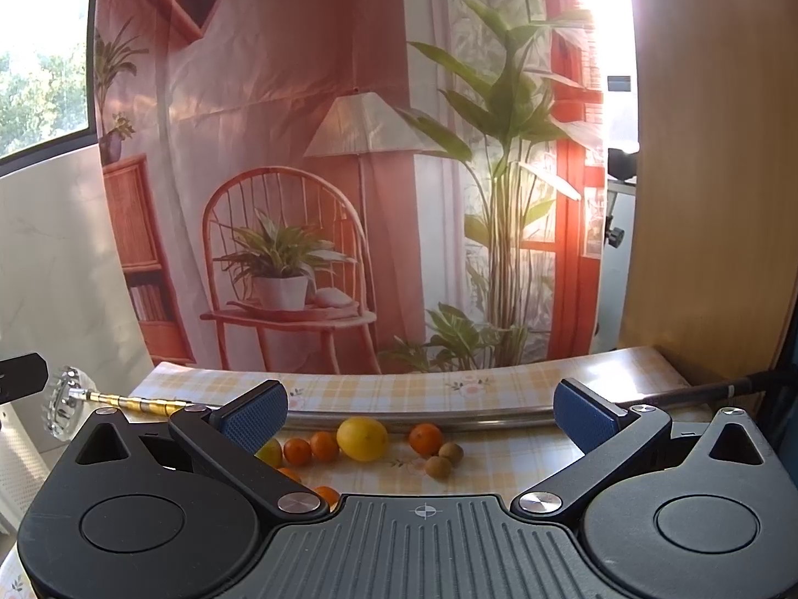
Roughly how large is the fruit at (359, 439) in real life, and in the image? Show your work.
Physical size ≈ 6.0 cm
Edge pixels: (336, 439), (388, 439)
Size in pixels = 388 − 336 = 52 px
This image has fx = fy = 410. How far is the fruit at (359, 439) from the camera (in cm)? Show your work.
Distance = focal length × physical size / size in pixels = 410 × 6.0 / 52 = 47.3 cm
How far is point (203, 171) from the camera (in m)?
0.818
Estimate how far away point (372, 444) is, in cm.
44.5
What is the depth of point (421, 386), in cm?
61.1
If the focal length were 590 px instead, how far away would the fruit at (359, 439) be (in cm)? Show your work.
Distance = focal length × physical size / size in pixels = 590 × 6.0 / 52 = 68.1 cm
